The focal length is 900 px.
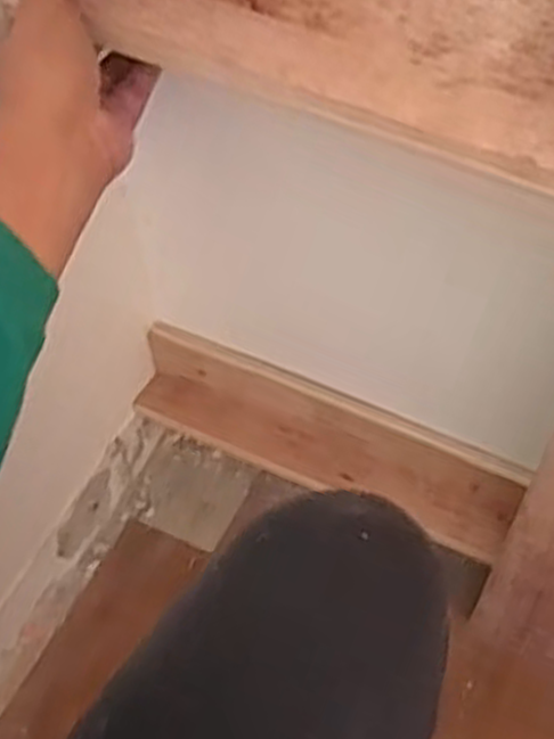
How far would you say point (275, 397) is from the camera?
0.86 metres

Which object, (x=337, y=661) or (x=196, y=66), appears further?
(x=196, y=66)

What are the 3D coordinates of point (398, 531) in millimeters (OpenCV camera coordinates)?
(59, 78, 424)

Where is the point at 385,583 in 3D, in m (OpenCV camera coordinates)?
(0.052, 0.102, 0.415)

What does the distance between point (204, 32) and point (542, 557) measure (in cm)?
45.0

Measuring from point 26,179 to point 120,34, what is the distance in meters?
0.12

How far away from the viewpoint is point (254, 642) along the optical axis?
41.3 cm

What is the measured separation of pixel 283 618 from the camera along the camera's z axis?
414mm

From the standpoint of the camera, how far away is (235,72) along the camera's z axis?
516 mm

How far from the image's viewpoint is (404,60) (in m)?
0.51

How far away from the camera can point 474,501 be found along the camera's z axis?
0.80 metres

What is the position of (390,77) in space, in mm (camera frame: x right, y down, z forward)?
(63, -155, 513)

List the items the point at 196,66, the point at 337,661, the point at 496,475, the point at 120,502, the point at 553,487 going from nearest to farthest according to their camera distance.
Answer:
the point at 337,661 → the point at 196,66 → the point at 553,487 → the point at 496,475 → the point at 120,502

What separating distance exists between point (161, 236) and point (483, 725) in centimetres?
53.0

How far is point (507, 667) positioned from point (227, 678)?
50.7 centimetres

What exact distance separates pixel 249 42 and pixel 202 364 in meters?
0.40

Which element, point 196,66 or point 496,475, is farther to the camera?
point 496,475

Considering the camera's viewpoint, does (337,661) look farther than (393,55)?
No

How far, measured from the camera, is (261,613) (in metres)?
0.42

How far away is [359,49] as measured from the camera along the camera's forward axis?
0.52 meters

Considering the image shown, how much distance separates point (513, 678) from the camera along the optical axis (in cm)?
82.5

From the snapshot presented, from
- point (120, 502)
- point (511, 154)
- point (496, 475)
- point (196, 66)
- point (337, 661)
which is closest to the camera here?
point (337, 661)

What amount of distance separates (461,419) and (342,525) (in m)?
0.38
